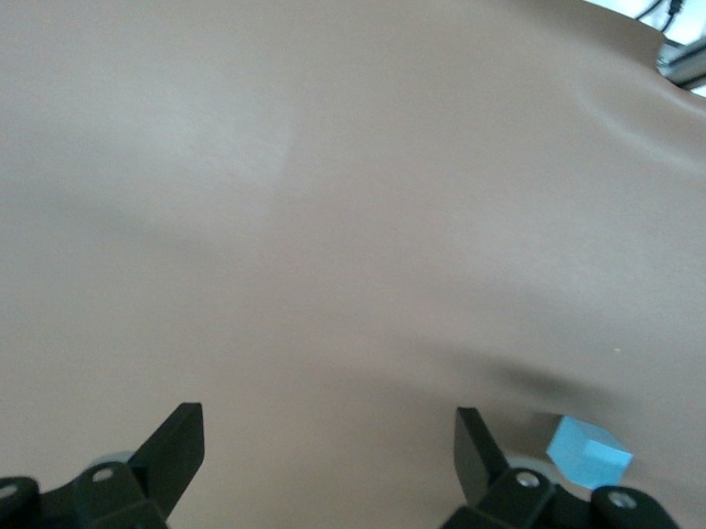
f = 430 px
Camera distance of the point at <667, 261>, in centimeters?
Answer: About 52.7 centimeters
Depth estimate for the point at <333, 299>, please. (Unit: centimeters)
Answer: About 54.7 centimeters
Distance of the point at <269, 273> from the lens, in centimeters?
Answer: About 54.5 centimeters
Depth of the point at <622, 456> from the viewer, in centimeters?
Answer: About 49.8 centimeters
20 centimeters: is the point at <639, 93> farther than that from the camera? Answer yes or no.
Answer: Yes
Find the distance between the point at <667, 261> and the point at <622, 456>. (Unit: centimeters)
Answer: About 24.4 centimeters
